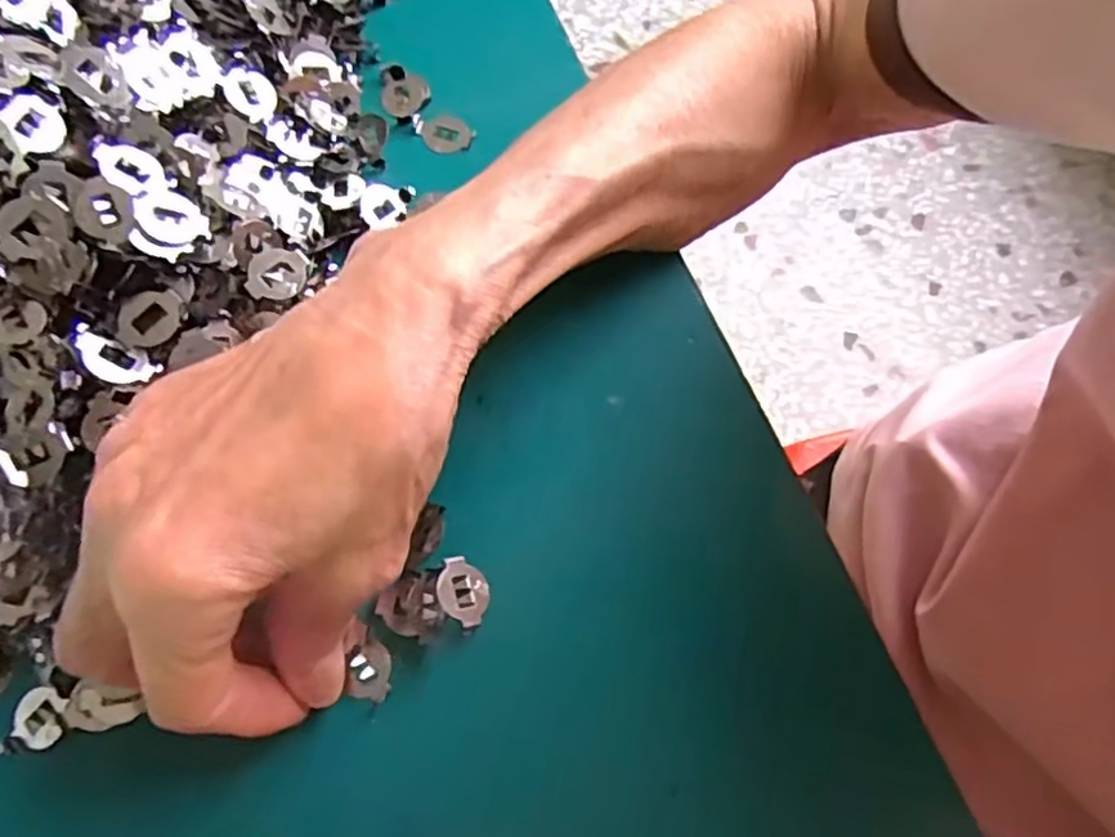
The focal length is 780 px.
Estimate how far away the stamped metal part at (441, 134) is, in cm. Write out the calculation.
Opposite edges: (416, 132), (473, 132)
Real size ≈ 2.2 cm
Apparent size = 473 - 416 = 57 px
Depth = focal length * real size / apparent size = 780 * 2.2 / 57 = 30.1 cm
